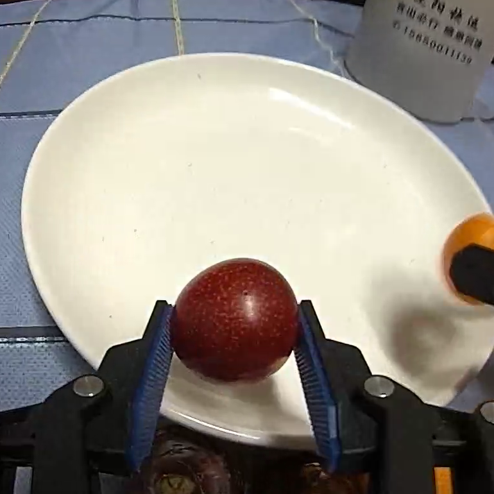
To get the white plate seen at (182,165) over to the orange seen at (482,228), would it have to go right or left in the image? Right
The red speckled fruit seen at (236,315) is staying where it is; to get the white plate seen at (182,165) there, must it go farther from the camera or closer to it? Closer
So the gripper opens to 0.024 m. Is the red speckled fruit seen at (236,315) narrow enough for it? No
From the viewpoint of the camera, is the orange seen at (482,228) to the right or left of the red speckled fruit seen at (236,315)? Right
